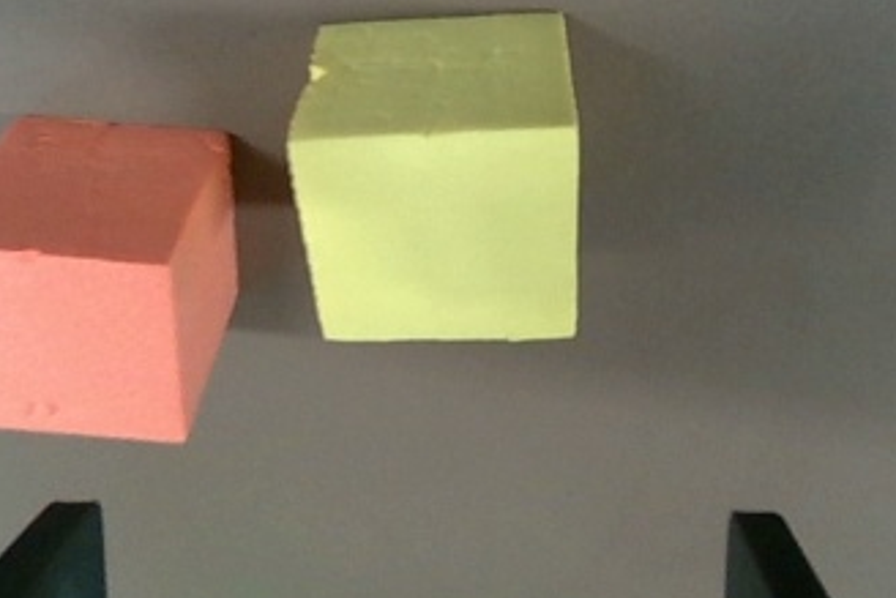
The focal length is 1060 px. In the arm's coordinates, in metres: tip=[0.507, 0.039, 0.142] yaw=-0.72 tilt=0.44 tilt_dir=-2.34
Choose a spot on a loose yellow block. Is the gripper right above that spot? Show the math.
Loose yellow block: at (435, 178)
Going straight down, the gripper lands at: (443, 242)
Gap right in the image ≈ -0.002 m
Gap up in the image ≈ 0.017 m
Image right, in the arm's axes = (cos(yaw), sin(yaw)) = (cos(-0.72), sin(-0.72)) = (0.752, -0.659)
Image up, in the arm's axes = (-sin(yaw), cos(yaw)) = (0.659, 0.752)
Move = gap right × image right + gap up × image up = -0.002 × (0.752, -0.659) + 0.017 × (0.659, 0.752) = (0.010, 0.014) m
Target = tip + move = (0.507, 0.039) + (0.010, 0.014) = (0.517, 0.053) m
Length of the move = √(0.010² + 0.014²) = 0.017 m
Lined up (within 0.02 m)? 0.017 < 0.02, so yes
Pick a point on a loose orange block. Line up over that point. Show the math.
Loose orange block: at (80, 277)
Going straight down, the gripper lands at: (443, 242)
Gap right in the image ≈ -0.086 m
Gap up in the image ≈ -0.009 m
Image right, in the arm's axes = (cos(yaw), sin(yaw)) = (cos(-0.72), sin(-0.72)) = (0.752, -0.659)
Image up, in the arm's axes = (-sin(yaw), cos(yaw)) = (0.659, 0.752)
Move = gap right × image right + gap up × image up = -0.086 × (0.752, -0.659) + (-0.009) × (0.659, 0.752) = (-0.071, 0.050) m
Target = tip + move = (0.507, 0.039) + (-0.071, 0.050) = (0.436, 0.089) m
Length of the move = √((-0.071)² + 0.050²) = 0.087 m
Lined up to begin with (within 0.02 m)? 0.087 ≥ 0.02, so no
